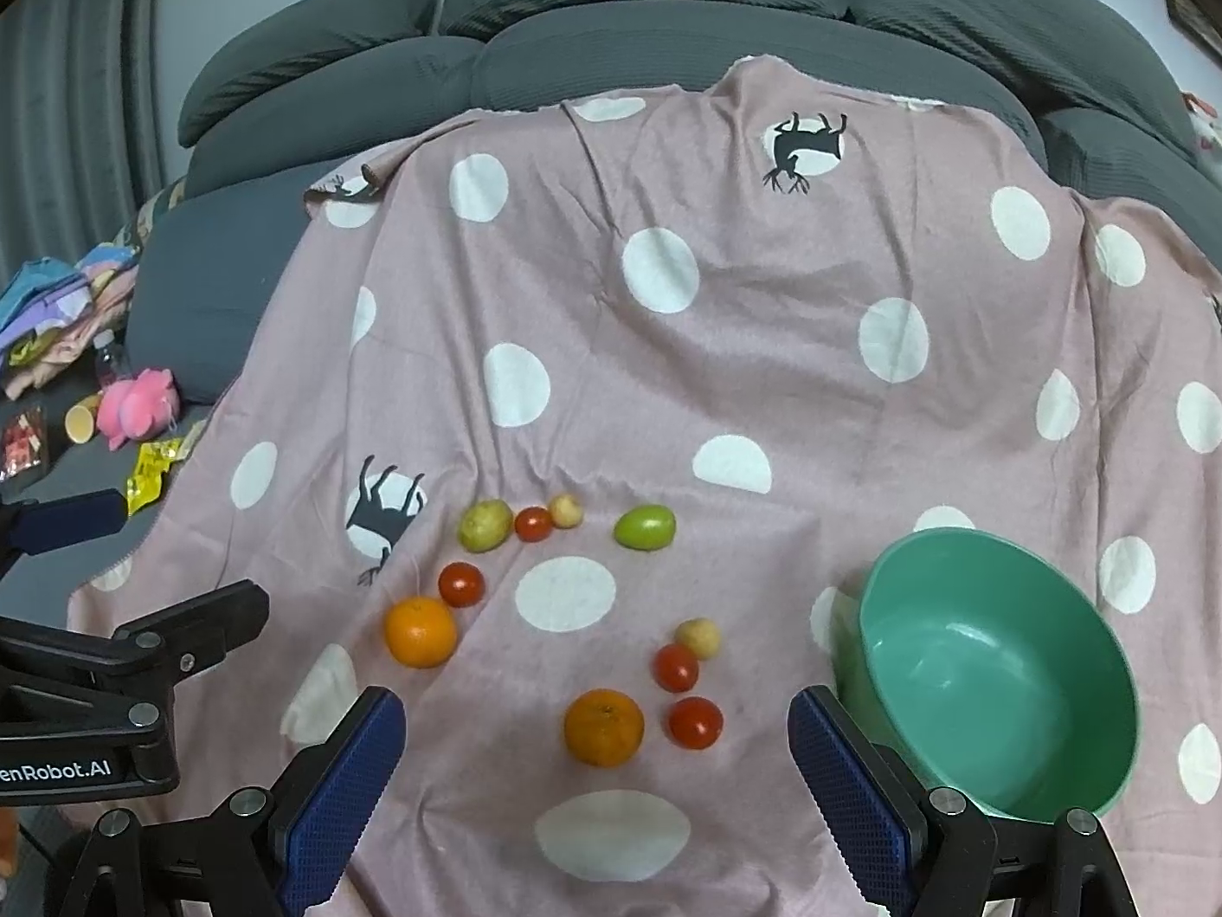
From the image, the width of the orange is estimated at four centimetres.
